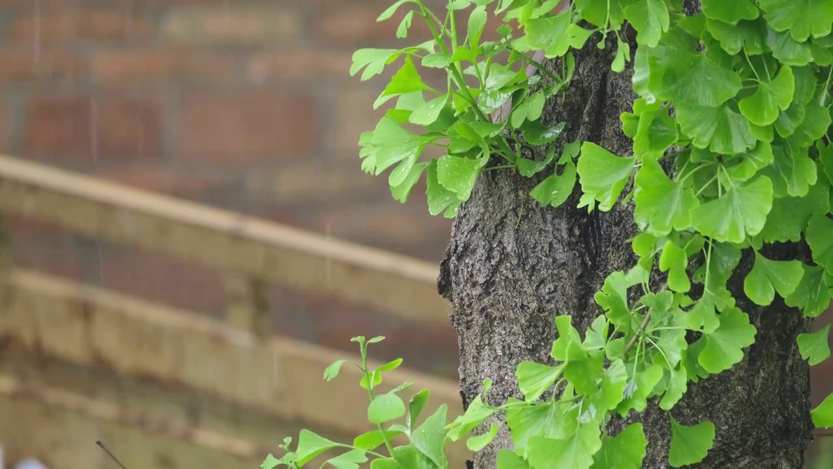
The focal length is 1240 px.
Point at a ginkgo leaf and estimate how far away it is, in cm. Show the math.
Pixel: (699, 83)
Endpoints: (662, 82), (740, 83)
Apparent size = sqrt((740 - 662)^2 + (83 - 82)^2) = 78 px
Physical size ≈ 5.5 cm
Distance from the camera = focal length * physical size / apparent size = 1240 * 5.5 / 78 = 87.4 cm
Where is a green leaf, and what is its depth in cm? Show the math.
Pixel: (714, 127)
Endpoints: (675, 111), (755, 143)
Apparent size = sqrt((755 - 675)^2 + (143 - 111)^2) = 86 px
Physical size ≈ 6.0 cm
Distance from the camera = focal length * physical size / apparent size = 1240 * 6.0 / 86 = 86.5 cm
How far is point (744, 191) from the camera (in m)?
0.87
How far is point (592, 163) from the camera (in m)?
0.90
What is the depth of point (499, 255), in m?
1.05
